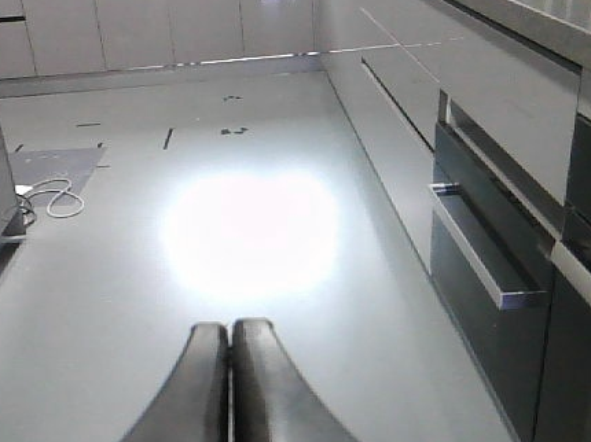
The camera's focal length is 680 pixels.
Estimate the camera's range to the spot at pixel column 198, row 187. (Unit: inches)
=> 97.3 inches
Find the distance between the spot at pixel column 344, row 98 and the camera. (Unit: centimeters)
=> 301.9 centimeters
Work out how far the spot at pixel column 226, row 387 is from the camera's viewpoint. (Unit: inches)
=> 3.7 inches
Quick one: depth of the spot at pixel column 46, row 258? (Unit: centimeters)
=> 203.7 centimeters
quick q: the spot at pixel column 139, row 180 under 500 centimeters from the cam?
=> Yes
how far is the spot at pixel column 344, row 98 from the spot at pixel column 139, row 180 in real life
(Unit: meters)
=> 1.006 meters
